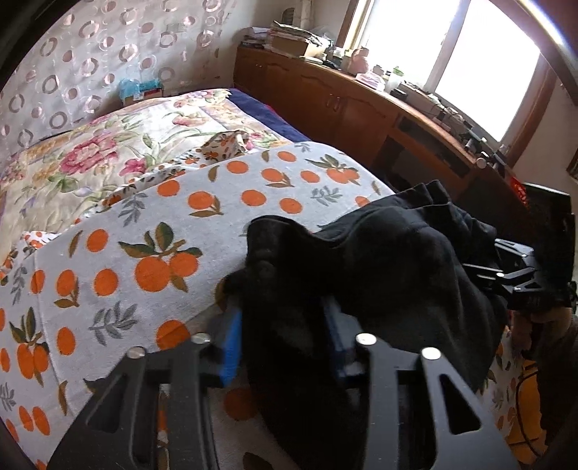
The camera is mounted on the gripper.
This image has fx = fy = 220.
**How much distance separates the camera from the orange-print towel located at x=152, y=231?**
0.138 metres.

**depth check: the blue tissue box located at x=141, y=90 beyond the floral quilt located at x=108, y=152?**
Yes.

**I need the actual distance from the blue tissue box located at x=141, y=90 to the floral quilt located at x=108, y=152, not the on-screen one.**
0.964 metres.

**the depth at the spot at x=443, y=315?**
0.109 metres.

**Hey, which is nearer the camera, the black garment located at x=390, y=268 or the wooden sideboard located at x=379, y=112?**
The black garment.

**Give the range difference of the spot at x=285, y=83 relative to the spot at x=360, y=112.**
0.211 metres.

**Distance from camera to the spot at x=233, y=70 minus distance to the spot at x=223, y=147: what is it?**
0.847 metres.

